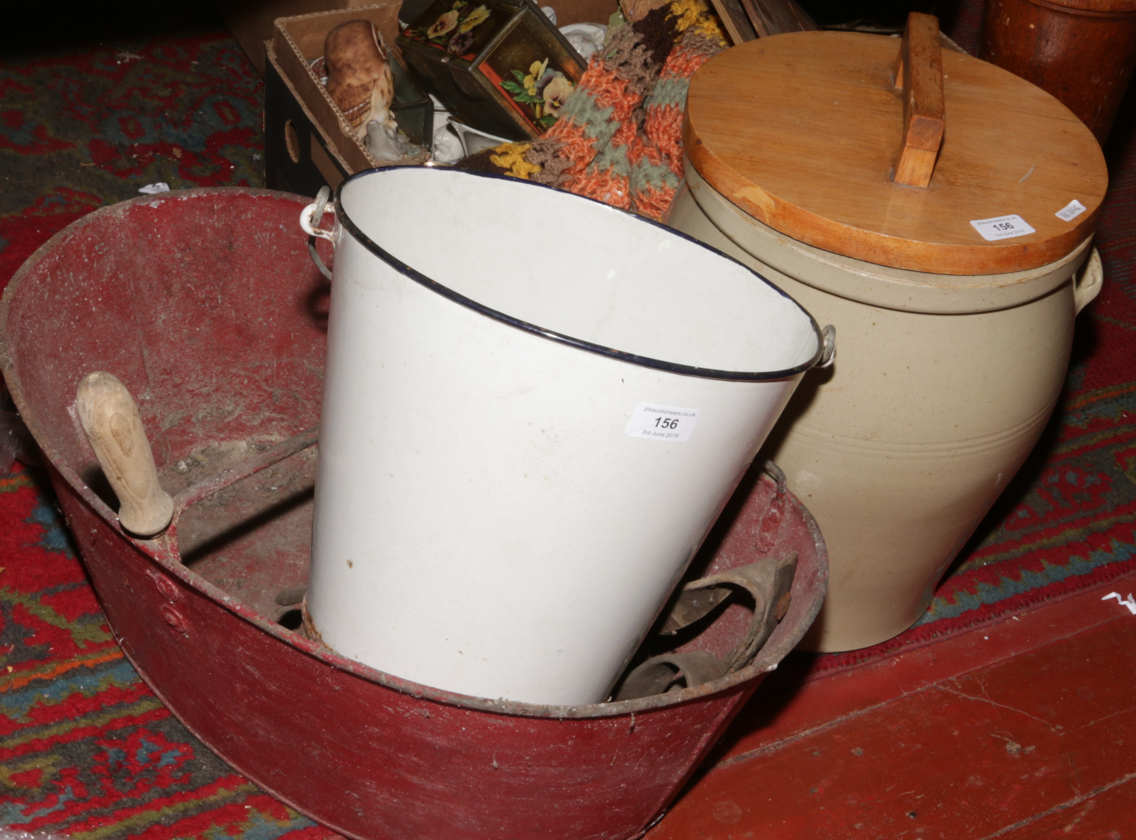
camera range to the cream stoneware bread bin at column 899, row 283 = 1015mm
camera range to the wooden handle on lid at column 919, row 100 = 1054mm
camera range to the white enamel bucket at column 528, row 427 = 869mm
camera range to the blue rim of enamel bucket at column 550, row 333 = 840mm
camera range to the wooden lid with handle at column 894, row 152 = 1078mm
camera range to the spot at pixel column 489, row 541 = 907mm
